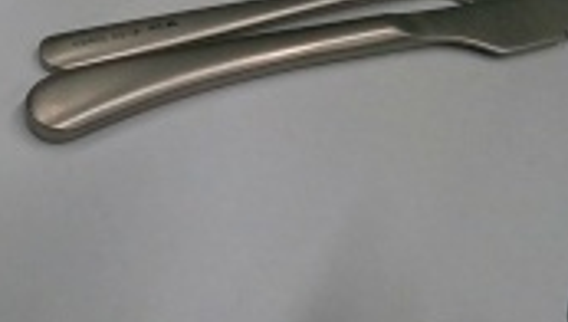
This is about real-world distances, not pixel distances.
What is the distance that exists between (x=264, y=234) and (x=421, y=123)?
61 millimetres

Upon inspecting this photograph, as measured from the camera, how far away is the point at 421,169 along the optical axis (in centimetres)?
19.2

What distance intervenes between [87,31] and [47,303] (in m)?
0.080

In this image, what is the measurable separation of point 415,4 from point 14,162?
5.40 inches

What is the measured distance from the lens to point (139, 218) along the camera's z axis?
160 millimetres

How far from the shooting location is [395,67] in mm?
213

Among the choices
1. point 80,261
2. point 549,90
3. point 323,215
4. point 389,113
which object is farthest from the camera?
point 549,90

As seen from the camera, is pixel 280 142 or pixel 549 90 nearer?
pixel 280 142

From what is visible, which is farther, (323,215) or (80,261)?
(323,215)

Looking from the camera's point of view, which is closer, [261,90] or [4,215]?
[4,215]

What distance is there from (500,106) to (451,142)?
2.4 centimetres

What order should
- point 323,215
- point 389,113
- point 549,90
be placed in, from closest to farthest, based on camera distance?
point 323,215 → point 389,113 → point 549,90

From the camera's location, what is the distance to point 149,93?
17.8 cm

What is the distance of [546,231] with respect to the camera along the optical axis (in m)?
0.190

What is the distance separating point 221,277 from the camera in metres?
0.156

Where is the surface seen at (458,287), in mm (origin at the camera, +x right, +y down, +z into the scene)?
(39, 29, 172)

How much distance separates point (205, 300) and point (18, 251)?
0.136ft

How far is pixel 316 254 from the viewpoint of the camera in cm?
16.7

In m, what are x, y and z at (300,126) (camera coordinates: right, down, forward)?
(0.004, -0.009, 0.190)

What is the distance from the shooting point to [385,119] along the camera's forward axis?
199 mm

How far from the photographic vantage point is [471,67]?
8.73 inches

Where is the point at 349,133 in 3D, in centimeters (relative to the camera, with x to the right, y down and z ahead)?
(1.6, -0.7, 19.3)

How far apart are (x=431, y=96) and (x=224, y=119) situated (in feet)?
0.203
